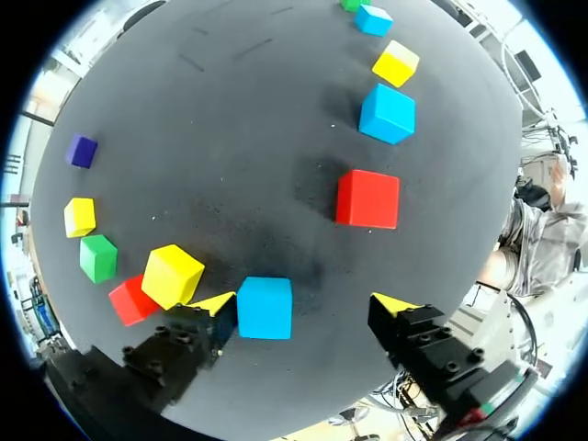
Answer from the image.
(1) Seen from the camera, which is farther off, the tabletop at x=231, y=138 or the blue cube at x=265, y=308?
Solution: the tabletop
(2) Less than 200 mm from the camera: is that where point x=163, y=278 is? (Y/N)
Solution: Y
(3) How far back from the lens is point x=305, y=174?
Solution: 125 mm
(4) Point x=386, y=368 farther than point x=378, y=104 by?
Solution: 42 mm
